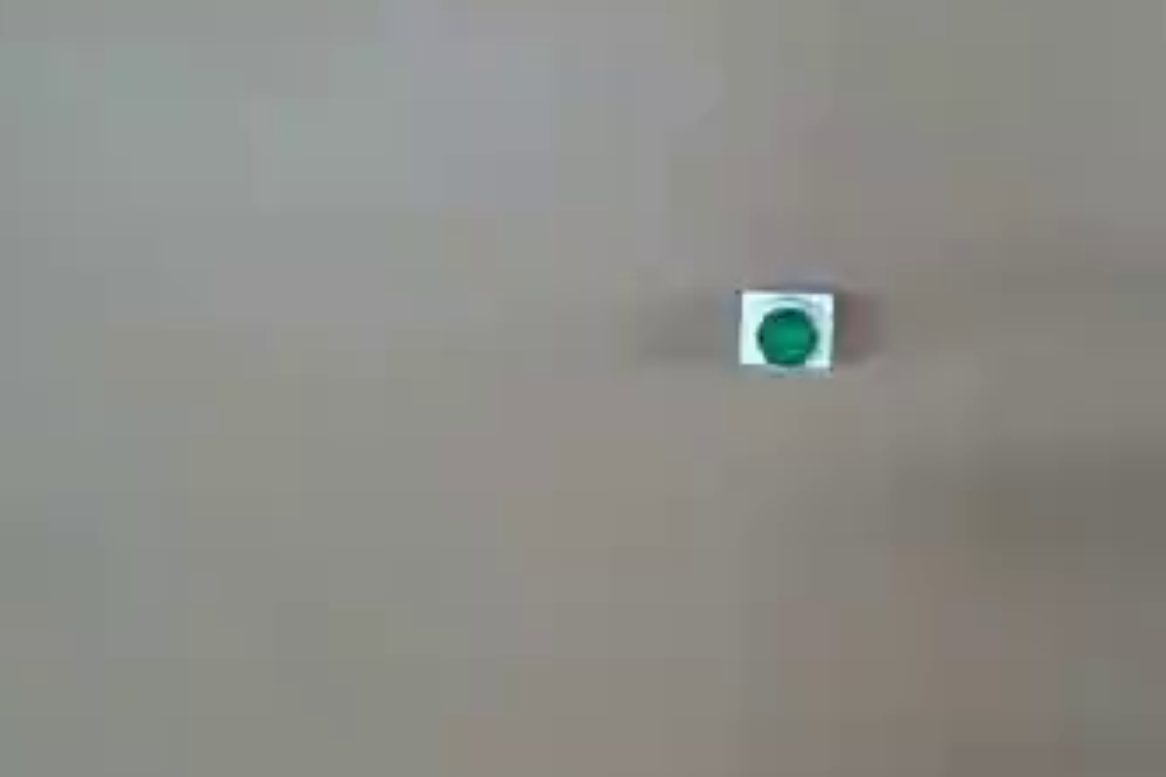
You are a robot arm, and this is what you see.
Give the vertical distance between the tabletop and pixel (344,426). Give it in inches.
0.0

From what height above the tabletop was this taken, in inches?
23.4

